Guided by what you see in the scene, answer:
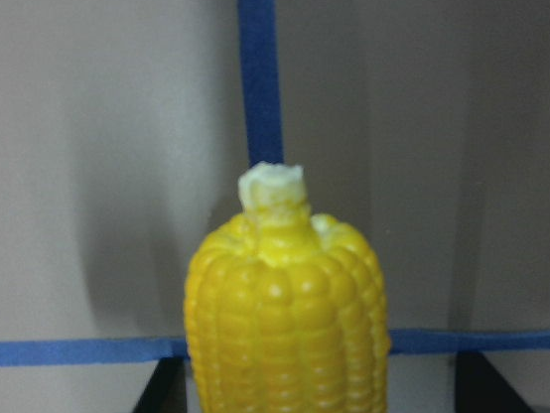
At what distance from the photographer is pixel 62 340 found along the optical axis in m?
0.158

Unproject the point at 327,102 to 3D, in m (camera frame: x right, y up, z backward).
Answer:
(0.015, 0.029, -0.129)

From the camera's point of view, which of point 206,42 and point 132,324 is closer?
point 206,42

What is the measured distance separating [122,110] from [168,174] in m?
0.022

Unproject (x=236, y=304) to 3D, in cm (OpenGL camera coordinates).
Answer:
(-0.8, -2.1, -10.2)

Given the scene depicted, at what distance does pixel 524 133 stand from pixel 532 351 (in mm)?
74

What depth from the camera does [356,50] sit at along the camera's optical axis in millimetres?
124

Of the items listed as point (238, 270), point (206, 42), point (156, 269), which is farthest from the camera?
point (156, 269)

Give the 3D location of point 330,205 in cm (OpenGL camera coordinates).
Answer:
(1.7, 0.0, -13.9)

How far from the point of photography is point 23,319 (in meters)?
0.156

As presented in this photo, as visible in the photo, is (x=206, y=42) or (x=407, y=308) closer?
(x=206, y=42)

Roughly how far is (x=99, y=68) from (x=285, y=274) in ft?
0.259

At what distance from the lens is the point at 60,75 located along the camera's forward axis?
0.130 metres

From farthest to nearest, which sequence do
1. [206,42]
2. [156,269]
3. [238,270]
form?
[156,269] → [206,42] → [238,270]

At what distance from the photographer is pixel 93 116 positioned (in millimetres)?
133

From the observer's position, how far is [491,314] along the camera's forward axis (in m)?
0.148

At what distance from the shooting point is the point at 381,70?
0.413 feet

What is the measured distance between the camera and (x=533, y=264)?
0.142 m

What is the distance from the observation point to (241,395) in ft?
0.351

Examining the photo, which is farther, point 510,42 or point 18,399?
point 18,399

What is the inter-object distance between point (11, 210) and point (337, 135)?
10.2cm

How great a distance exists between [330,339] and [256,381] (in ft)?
0.065

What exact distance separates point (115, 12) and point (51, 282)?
3.43 inches
